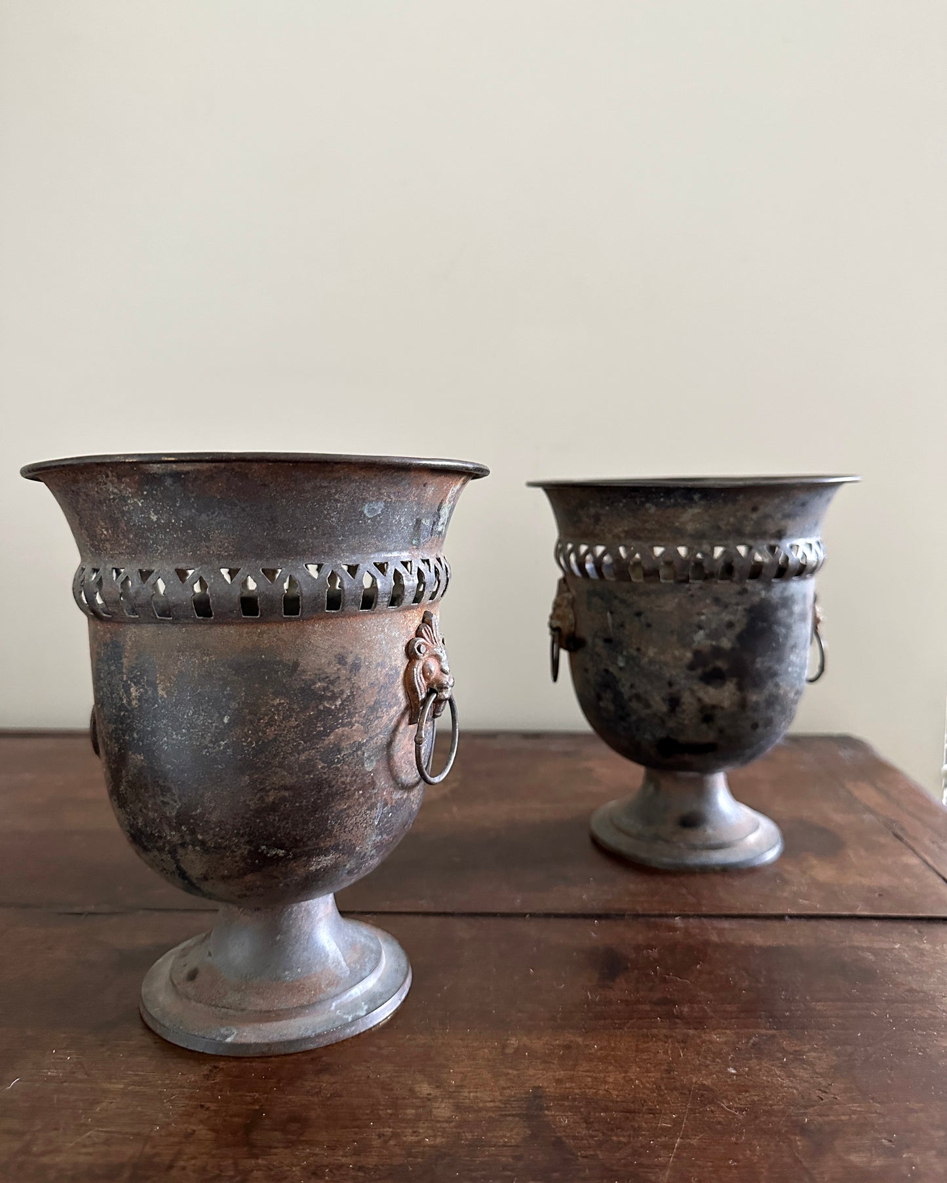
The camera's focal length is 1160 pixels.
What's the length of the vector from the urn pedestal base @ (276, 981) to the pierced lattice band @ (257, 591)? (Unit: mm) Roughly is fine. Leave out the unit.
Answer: 148
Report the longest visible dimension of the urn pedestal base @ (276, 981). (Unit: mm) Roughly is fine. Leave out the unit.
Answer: 97
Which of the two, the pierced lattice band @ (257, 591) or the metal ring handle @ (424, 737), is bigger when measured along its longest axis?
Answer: pierced lattice band
